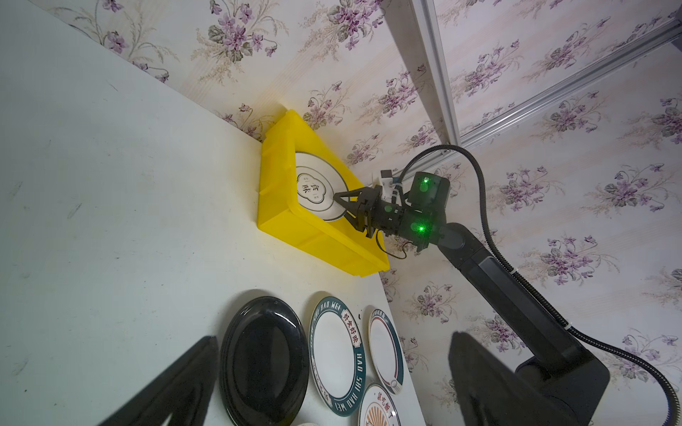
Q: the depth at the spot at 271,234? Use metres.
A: Close to 0.429m.
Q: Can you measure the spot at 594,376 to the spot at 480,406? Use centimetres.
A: It comes to 39.5cm.
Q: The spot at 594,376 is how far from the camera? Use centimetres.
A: 31.0cm.
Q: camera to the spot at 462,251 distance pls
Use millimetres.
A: It's about 400mm away.
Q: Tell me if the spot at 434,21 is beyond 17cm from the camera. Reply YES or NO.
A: YES.
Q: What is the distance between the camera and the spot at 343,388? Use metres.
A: Its depth is about 0.423m.
